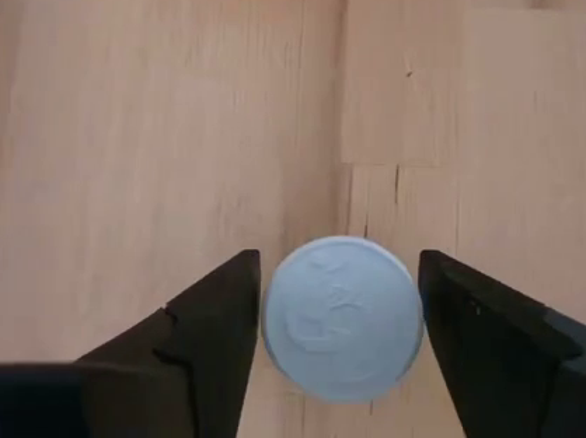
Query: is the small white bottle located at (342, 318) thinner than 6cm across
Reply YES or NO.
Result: YES
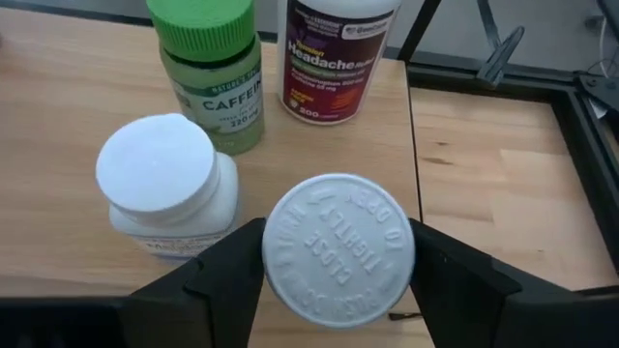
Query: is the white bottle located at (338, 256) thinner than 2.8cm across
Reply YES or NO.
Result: NO
